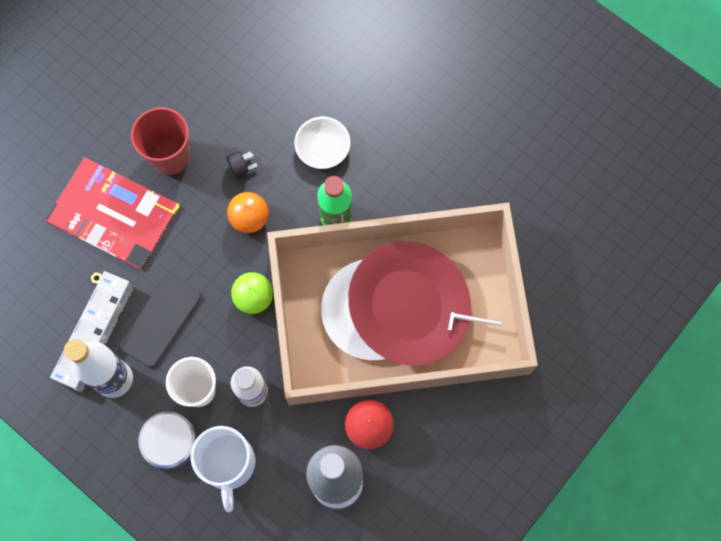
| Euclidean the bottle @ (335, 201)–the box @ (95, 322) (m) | 0.42 |
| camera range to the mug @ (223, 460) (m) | 1.63 |
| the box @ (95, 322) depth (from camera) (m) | 1.65 |
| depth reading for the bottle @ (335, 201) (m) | 1.62 |
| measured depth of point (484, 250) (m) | 1.72 |
